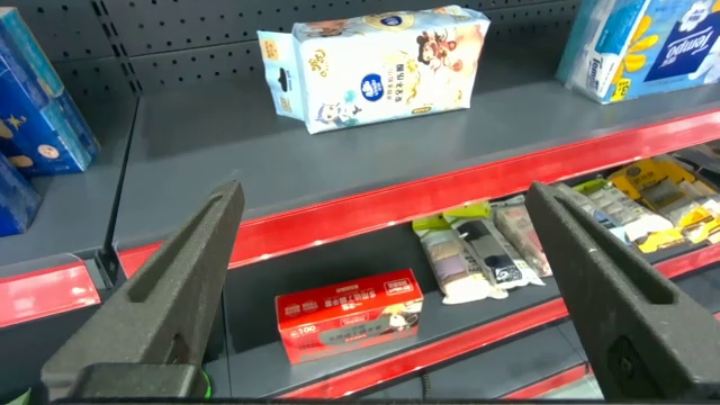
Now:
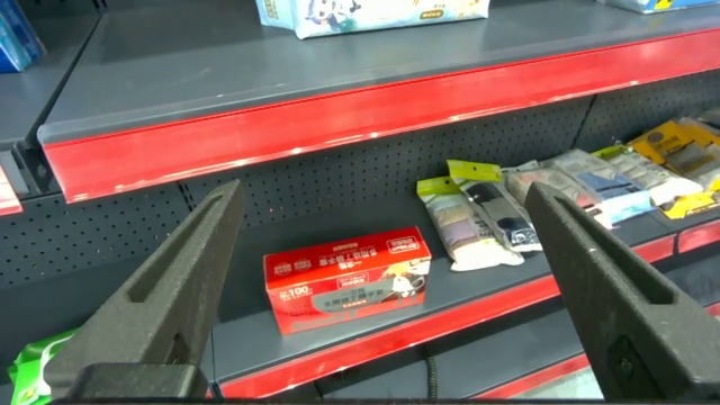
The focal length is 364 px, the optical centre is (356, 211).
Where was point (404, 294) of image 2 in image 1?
[400, 328]
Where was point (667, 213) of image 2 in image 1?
[641, 247]
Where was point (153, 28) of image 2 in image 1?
[184, 115]
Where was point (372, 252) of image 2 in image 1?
[372, 294]
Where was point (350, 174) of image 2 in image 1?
hidden
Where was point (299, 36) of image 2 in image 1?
[310, 131]
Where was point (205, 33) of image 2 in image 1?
[229, 123]
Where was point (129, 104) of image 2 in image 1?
[178, 212]
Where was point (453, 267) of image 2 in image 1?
[445, 300]
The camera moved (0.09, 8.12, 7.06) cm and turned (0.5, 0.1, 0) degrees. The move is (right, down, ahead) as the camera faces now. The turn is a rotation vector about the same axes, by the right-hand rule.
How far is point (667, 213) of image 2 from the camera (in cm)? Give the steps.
Match in image 1: (641, 247)
Lens distortion: small
With the camera's turn undone = (641, 247) rotated by (-0.5, -0.1, 0) degrees = (640, 250)
Parallax in y = 250 − 213 = 37 px
Pixels from centre = 250 − 211 = 39 px
Depth = (focal length × move down − pixels from centre × move ahead) ÷ parallax = (364 × 8.12 − 39 × 7.06) ÷ 37 = (2955.68 − 275.34) ÷ 37 = 2680.34 ÷ 37 = 72.4 cm
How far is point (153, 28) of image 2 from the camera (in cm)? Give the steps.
Match in image 1: (184, 115)
Lens distortion: small
With the camera's turn undone = (184, 115) rotated by (-0.5, -0.1, 0) degrees = (184, 118)
Parallax in y = 118 − 28 = 90 px
Pixels from centre = 118 − 211 = -93 px
Depth = (focal length × move down − pixels from centre × move ahead) ÷ parallax = (364 × 8.12 − (-93) × 7.06) ÷ 90 = (2955.68 − (-656.58)) ÷ 90 = 3612.26 ÷ 90 = 40.1 cm
